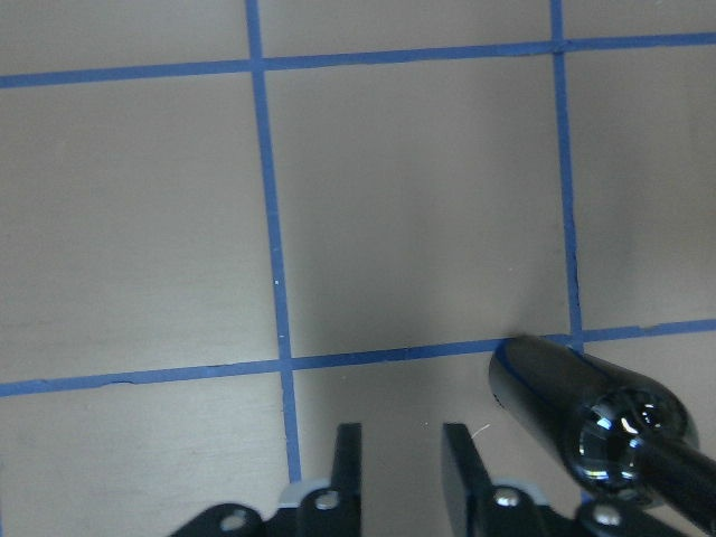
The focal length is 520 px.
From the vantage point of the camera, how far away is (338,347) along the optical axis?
0.420 m

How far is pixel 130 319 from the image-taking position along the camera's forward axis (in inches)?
16.15

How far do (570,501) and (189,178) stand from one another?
1.349ft

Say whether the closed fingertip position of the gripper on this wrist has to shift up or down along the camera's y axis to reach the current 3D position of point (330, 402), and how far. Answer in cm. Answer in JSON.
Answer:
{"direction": "down", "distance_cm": 5.1}

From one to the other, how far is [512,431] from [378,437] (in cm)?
11.2

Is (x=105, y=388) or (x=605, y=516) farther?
(x=105, y=388)

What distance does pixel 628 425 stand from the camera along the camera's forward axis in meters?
0.262

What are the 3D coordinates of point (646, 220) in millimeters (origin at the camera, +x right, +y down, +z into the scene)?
(236, -39, 430)

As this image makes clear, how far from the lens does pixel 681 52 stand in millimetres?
428

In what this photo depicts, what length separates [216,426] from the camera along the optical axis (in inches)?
16.39

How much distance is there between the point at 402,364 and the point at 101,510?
26.9 centimetres

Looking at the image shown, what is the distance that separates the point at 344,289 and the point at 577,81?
0.256 meters

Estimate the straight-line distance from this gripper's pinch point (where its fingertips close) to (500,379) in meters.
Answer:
0.253

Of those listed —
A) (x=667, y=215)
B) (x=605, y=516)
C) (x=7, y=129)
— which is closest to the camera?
(x=605, y=516)

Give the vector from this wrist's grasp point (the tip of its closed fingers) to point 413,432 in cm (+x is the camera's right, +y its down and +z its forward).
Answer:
(3.0, 7.7, 26.5)

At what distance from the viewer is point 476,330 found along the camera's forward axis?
1.396 ft

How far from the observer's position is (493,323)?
1.398 ft

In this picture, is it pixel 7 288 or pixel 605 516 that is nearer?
pixel 605 516

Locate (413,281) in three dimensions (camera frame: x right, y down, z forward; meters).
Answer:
(0.041, 0.011, 0.421)

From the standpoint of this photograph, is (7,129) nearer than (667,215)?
Yes

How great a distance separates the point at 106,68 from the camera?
40.3 centimetres

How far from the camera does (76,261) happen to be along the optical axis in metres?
0.407

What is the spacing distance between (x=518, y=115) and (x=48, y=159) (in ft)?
1.230

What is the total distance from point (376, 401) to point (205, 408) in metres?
0.138

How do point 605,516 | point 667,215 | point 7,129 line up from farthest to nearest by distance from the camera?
1. point 667,215
2. point 7,129
3. point 605,516

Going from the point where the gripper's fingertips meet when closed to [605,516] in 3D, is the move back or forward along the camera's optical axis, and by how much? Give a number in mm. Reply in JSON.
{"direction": "back", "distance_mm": 57}

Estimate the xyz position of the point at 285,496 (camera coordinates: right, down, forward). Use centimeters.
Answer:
(-6.2, 18.5, 41.7)
